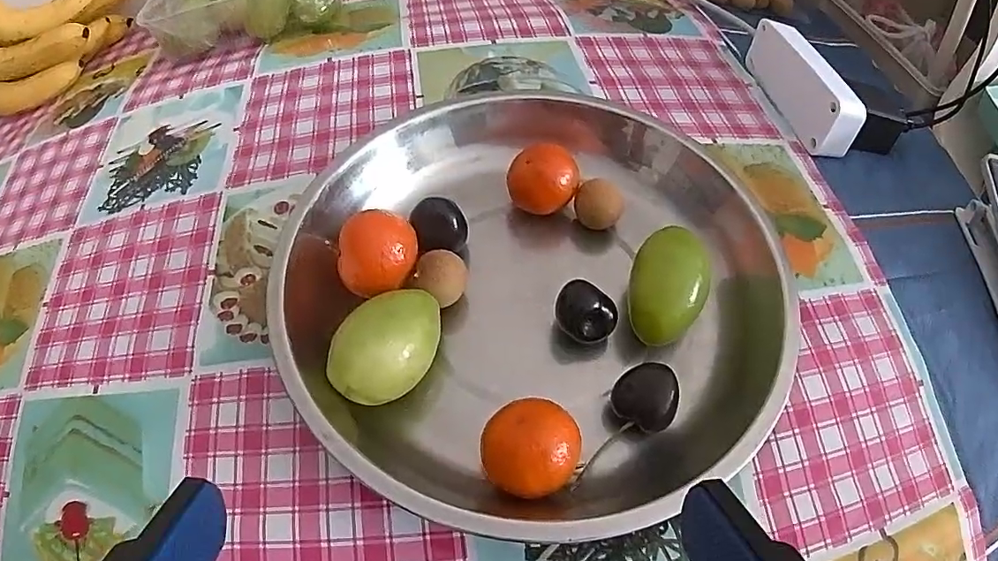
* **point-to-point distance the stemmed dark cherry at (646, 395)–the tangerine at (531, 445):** 5.4 cm
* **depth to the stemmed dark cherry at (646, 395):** 20.2 cm
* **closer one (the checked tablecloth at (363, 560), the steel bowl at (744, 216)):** the checked tablecloth
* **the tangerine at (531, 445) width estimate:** 3.6 cm
